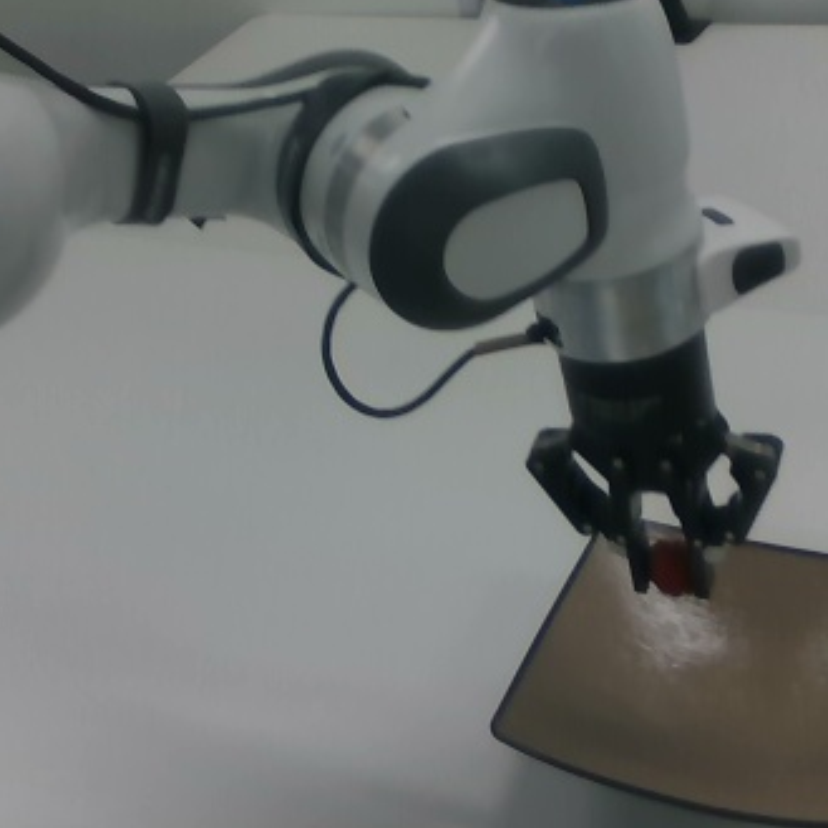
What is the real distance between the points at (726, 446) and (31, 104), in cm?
40.2
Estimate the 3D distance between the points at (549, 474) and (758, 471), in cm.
11.3
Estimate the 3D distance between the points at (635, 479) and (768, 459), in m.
0.07
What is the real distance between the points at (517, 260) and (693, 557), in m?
0.26
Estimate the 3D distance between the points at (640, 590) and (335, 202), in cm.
32.1
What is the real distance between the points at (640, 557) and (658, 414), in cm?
12.7
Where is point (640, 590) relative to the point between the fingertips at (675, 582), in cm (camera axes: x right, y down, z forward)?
-2.0, 0.4, -0.3
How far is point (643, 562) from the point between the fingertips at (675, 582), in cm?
2.4
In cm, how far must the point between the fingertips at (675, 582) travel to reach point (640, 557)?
2.9
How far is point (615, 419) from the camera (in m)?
0.76
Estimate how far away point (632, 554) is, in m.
0.84
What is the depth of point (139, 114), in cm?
68.2
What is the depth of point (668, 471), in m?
0.79
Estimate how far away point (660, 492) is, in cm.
81.1
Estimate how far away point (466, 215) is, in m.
0.64
